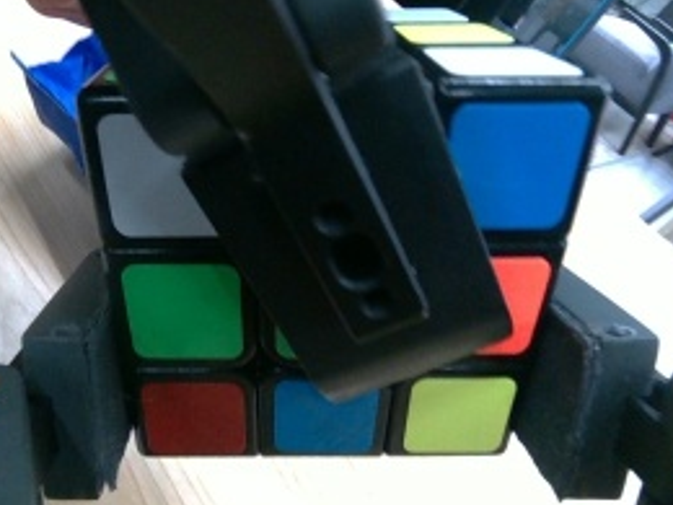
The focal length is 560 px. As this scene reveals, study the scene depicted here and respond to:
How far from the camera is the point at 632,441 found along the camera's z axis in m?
0.075

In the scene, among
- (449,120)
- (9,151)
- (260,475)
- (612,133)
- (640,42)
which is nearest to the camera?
(449,120)

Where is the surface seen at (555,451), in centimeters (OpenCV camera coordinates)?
(2.9, 2.7, 8.1)

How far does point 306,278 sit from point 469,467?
166 millimetres

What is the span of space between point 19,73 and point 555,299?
23.9 cm

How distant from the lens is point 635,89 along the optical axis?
295.4cm

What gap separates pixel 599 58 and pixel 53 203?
10.758ft

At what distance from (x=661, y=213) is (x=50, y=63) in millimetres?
1664

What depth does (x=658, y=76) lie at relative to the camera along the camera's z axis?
112.85 inches

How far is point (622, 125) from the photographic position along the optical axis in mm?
3323

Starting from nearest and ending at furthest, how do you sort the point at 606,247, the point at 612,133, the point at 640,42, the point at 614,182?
the point at 606,247 → the point at 614,182 → the point at 640,42 → the point at 612,133

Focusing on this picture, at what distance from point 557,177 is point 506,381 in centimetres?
3.1

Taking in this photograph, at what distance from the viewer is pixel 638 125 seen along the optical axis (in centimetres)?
303.2

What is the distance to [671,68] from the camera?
9.649ft

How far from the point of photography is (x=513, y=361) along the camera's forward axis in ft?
0.276

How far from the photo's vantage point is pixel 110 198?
0.219 ft

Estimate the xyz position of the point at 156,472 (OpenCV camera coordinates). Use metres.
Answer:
(-0.050, 0.061, 0.151)

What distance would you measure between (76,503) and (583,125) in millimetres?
139

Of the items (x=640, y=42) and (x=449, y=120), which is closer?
(x=449, y=120)

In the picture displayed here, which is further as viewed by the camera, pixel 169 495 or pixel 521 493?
pixel 521 493

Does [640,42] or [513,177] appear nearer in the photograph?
[513,177]

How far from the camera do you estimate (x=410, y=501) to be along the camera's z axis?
189 mm

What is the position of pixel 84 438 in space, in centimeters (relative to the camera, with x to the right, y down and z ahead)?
(-3.2, 2.4, 6.9)
